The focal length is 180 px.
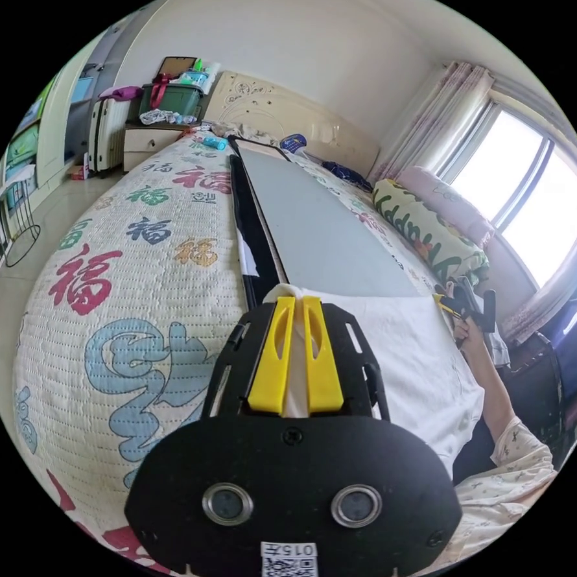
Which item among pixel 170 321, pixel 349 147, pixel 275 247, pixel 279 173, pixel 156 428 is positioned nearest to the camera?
pixel 156 428

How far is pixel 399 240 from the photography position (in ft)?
4.337

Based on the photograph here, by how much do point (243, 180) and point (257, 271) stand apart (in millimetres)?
620

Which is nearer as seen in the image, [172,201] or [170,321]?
[170,321]

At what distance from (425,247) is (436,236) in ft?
0.458

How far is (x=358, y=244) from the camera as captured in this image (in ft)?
2.444

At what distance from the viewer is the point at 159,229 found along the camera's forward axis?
0.397 meters

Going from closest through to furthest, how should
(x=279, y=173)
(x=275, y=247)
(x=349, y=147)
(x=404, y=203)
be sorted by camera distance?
(x=275, y=247) → (x=279, y=173) → (x=404, y=203) → (x=349, y=147)

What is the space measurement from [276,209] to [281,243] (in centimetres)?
23.0

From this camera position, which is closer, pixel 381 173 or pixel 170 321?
pixel 170 321

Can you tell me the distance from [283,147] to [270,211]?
2375 mm

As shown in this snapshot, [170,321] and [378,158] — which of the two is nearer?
[170,321]

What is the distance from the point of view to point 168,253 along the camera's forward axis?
1.194 feet

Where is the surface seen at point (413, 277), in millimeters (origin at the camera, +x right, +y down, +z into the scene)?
(683, -62, 857)

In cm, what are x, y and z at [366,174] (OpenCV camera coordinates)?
(143.8, -215.5, 285.3)

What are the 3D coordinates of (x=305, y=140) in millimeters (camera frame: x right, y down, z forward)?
(236, -2250, 2242)

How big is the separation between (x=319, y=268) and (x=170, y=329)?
391 mm

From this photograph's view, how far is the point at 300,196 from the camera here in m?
0.868

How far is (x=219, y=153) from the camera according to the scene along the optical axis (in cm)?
103.6

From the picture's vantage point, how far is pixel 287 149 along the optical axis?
7.358 feet

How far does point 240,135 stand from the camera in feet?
5.435

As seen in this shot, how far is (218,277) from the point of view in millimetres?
376

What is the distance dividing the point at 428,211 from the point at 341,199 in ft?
2.979
